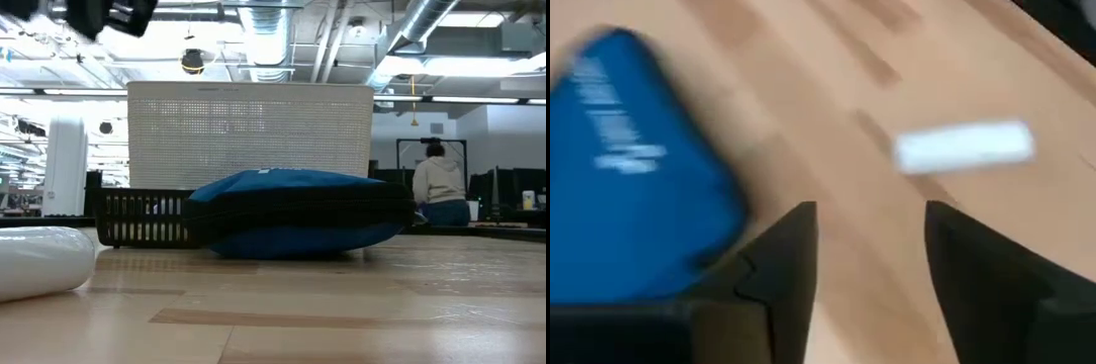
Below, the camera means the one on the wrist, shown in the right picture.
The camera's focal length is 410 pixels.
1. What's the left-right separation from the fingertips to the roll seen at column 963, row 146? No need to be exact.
6 centimeters right
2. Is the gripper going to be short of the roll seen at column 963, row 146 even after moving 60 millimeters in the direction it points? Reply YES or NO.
YES
